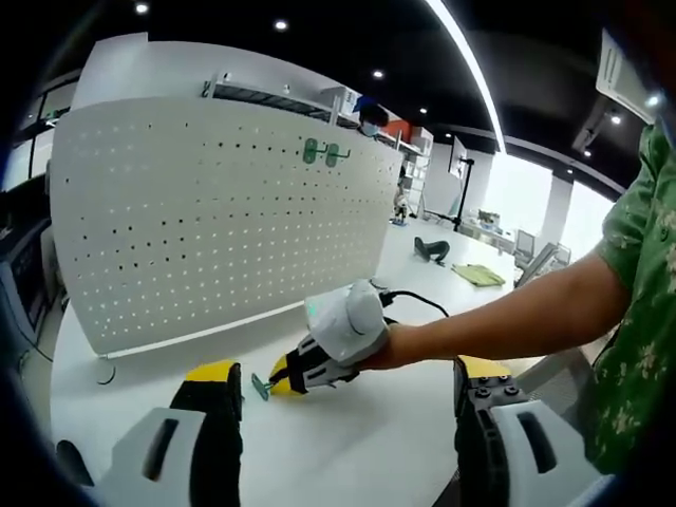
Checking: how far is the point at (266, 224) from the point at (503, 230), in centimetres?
399.3 centimetres
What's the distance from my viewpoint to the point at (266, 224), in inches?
13.6 inches
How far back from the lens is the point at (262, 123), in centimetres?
26.4 centimetres
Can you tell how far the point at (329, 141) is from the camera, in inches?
14.2 inches
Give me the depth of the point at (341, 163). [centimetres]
40.3 centimetres
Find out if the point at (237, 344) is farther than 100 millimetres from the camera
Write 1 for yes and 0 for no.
1
